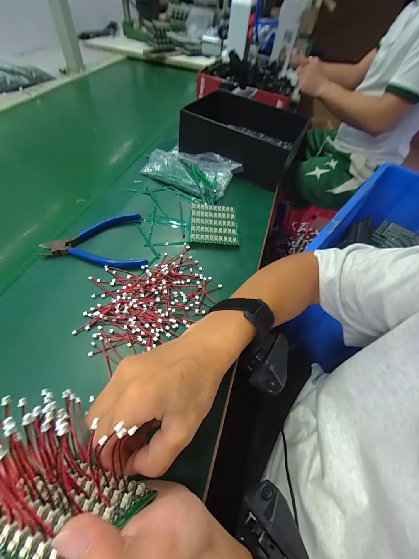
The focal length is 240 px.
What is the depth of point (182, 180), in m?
0.463
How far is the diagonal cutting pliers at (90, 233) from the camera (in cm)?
35.6
